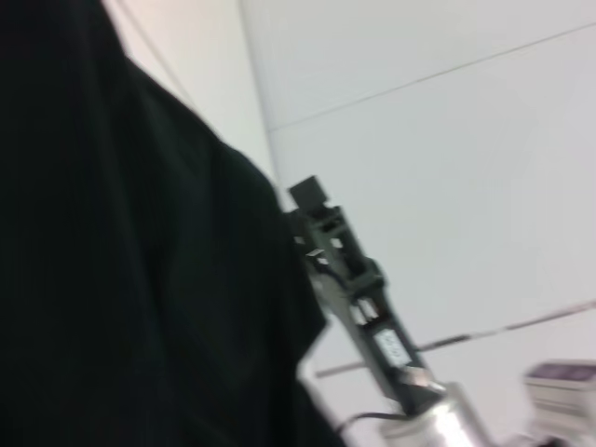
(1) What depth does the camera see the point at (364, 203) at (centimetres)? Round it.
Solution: 75 cm
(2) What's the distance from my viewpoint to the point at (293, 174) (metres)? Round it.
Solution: 0.79 m
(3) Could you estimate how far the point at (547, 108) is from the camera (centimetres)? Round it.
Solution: 74 cm
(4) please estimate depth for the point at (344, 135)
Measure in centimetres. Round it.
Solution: 79 cm
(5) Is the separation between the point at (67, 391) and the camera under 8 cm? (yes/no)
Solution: no
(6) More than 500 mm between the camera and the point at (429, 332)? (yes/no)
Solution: yes
